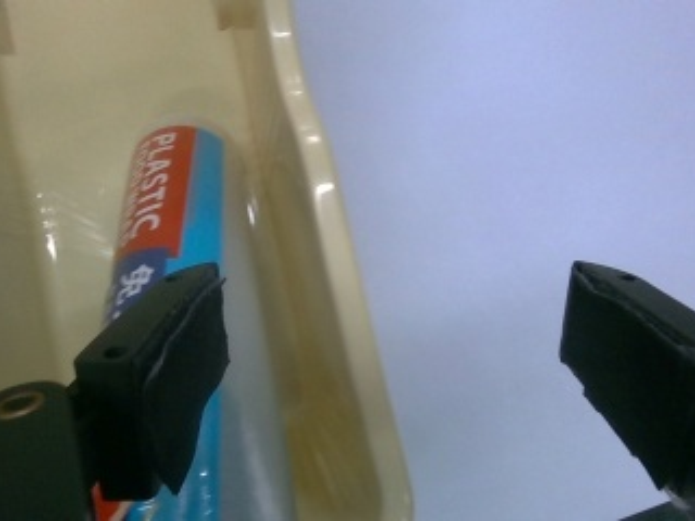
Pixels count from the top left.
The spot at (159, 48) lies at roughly 11.5 inches from the camera.
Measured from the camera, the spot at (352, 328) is 6.3 inches away.
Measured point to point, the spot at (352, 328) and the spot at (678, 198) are 13.3 inches apart.
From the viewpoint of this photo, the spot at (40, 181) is 10.9 inches away.
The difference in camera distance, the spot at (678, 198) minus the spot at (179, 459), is 11.3 inches.
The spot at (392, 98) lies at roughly 12.8 inches from the camera.
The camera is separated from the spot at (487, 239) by 13.1 inches.
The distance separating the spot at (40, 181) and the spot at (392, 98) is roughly 8.9 inches.
